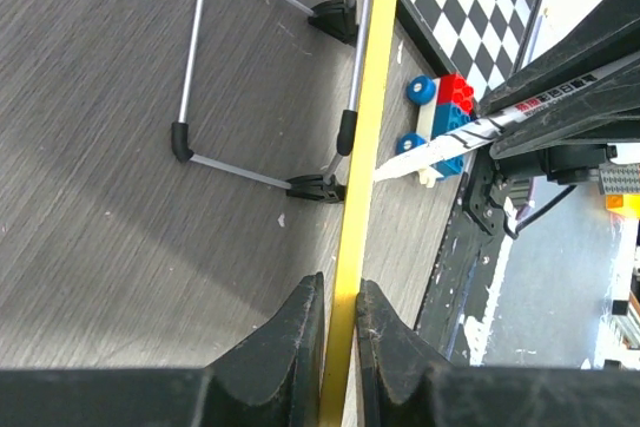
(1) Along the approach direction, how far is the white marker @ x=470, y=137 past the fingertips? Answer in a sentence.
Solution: Depth-wise, along the approach, the white marker @ x=470, y=137 lies in front of the fingers by 70 millimeters.
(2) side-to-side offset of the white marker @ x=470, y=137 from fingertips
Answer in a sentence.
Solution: Laterally, the white marker @ x=470, y=137 lies away from the gripper tips by 52 millimeters to the right.
